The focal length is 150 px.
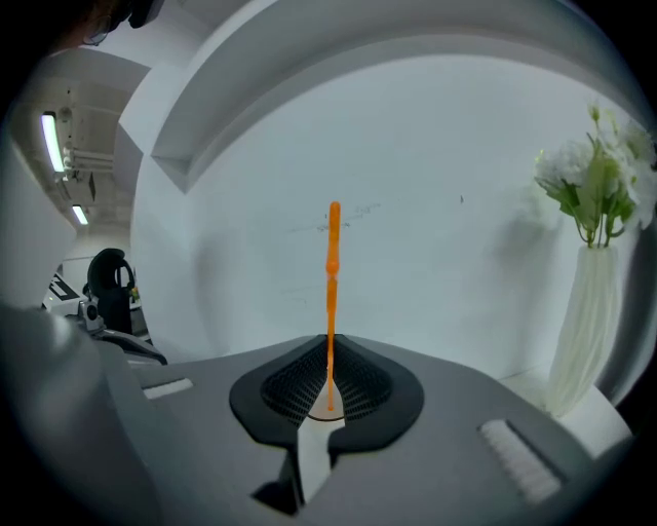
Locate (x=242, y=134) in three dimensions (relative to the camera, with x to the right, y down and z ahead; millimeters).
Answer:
(-214, -310, 288)

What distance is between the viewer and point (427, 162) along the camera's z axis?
16.2 centimetres

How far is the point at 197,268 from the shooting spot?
420 millimetres

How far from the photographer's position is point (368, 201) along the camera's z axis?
20.0 centimetres

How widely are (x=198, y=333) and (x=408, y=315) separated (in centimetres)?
66.2

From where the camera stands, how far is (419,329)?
7.38 inches

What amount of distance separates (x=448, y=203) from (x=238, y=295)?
0.43 meters

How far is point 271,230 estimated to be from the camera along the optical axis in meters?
0.27

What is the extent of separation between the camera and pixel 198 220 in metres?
0.40

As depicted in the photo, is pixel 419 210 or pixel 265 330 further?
pixel 265 330

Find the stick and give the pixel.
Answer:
(332, 276)

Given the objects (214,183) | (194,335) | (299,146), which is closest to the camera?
(299,146)

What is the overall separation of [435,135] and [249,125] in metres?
0.39

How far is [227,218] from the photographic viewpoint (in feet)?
1.07

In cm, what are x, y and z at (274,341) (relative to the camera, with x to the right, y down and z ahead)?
(-11.8, 17.4, 29.9)

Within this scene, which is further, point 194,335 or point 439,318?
point 194,335

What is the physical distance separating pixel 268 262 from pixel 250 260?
51 millimetres

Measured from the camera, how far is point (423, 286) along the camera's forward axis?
0.598 ft
